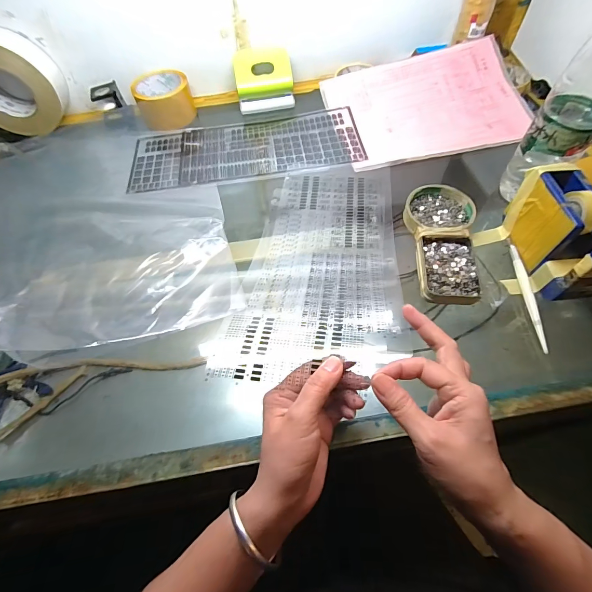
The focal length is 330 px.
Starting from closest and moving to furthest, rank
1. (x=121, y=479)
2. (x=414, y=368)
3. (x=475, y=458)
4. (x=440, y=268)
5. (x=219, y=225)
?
(x=475, y=458)
(x=414, y=368)
(x=121, y=479)
(x=440, y=268)
(x=219, y=225)

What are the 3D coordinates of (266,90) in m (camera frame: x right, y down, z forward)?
(-0.052, -0.367, 0.579)

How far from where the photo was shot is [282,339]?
29.9cm

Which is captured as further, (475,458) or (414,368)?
(414,368)

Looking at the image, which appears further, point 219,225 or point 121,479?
point 219,225

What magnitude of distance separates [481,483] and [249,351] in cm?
19.7

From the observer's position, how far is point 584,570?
0.210m

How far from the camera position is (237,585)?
0.249m

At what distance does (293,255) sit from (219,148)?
267 millimetres

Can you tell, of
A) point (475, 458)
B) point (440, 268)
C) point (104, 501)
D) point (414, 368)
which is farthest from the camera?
point (104, 501)

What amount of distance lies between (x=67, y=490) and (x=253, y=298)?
24.1 centimetres

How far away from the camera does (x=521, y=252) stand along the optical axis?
388 millimetres

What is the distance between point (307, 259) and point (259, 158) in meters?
0.230

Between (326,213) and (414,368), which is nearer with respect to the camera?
(414,368)

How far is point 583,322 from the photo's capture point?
0.525 metres

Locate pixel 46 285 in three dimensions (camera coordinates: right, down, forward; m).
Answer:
(-0.305, -0.012, 0.398)

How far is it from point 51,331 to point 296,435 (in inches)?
11.41

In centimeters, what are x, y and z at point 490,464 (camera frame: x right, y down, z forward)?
(13.1, 11.3, 21.8)

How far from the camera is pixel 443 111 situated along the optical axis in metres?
0.553

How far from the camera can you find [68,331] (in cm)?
35.1

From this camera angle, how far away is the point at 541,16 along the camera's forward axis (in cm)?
56.3

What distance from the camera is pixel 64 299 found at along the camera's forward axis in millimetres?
384

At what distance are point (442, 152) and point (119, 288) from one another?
0.495m
